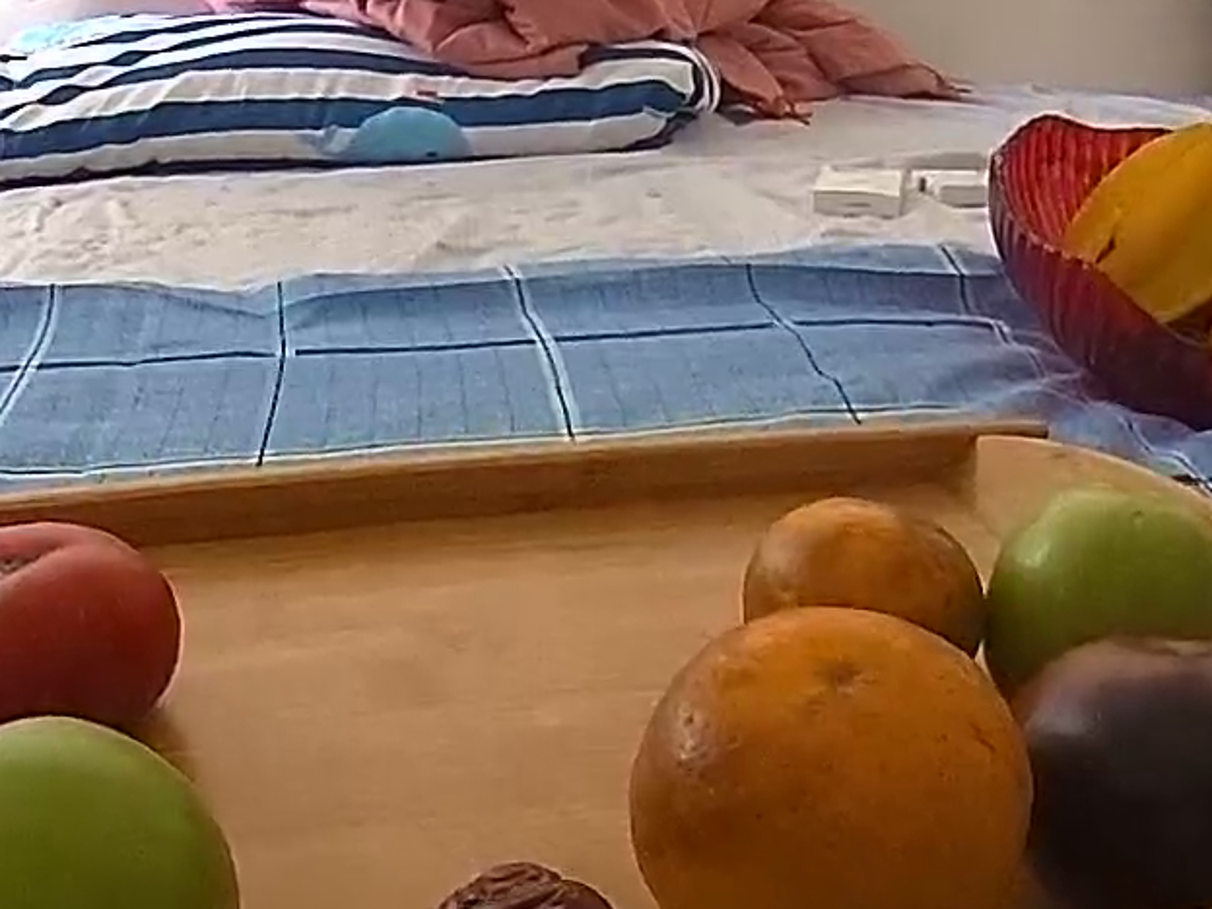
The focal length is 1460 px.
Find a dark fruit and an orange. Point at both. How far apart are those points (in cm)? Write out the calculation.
Dark fruit: at (1158, 746), depth: about 23.8 cm
Orange: at (834, 789), depth: about 21.9 cm
Offset across the image: about 6.4 cm
Depth offset = 23.8 - 21.9 = 1.9 cm
Total distance = sqrt(offset across the image^2 + depth offset^2) = sqrt(6.4^2 + 1.9^2) = 6.7 cm
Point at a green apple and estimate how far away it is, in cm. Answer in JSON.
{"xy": [57, 878], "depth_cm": 20.0}
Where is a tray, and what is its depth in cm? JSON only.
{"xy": [424, 649], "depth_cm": 35.9}
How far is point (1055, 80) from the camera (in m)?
1.71
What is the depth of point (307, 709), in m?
0.33
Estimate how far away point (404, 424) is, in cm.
52.2
